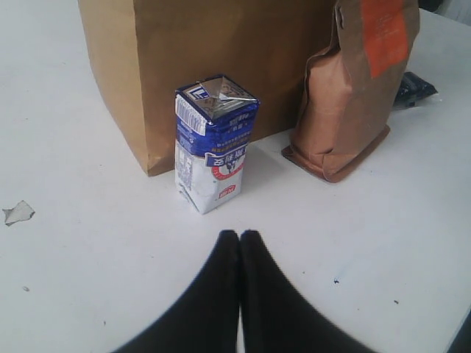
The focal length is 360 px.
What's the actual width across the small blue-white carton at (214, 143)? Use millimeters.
Approximately 54 millimeters.

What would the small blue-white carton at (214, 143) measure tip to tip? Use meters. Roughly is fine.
Approximately 0.11 meters.

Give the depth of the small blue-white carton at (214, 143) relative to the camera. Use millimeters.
Approximately 246 millimeters.

